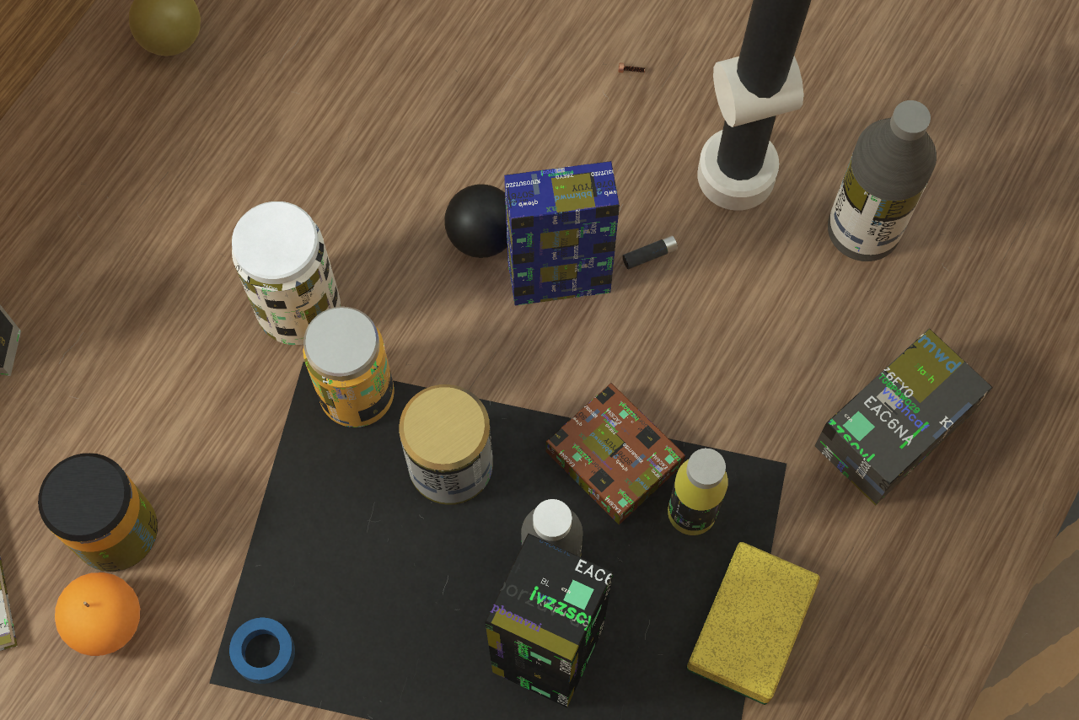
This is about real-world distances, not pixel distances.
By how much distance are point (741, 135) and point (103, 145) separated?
1.973 ft

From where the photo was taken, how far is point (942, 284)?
4.955 ft

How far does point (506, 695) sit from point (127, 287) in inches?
20.05

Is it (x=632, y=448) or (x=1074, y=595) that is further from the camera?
(x=632, y=448)

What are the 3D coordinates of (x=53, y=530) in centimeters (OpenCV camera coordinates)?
(-38.8, 13.6, 131.8)

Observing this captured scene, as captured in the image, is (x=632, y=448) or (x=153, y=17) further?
(x=153, y=17)

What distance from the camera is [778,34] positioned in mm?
1270

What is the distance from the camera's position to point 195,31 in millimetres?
1567

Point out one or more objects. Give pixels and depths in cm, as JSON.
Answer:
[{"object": "box", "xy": [902, 416], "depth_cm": 139.6}, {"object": "sponge", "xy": [753, 623], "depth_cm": 136.4}]

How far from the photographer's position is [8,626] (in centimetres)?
138.1

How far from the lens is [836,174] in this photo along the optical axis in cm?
155.0

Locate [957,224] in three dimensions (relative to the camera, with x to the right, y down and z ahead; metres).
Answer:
(0.387, -0.125, 1.532)

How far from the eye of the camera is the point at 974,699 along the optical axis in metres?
1.377

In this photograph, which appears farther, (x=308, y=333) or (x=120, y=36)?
(x=120, y=36)

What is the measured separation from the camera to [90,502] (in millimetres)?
1323

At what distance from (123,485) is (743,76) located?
0.602 m

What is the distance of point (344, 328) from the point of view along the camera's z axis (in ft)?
4.439

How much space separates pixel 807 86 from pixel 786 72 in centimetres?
25.2
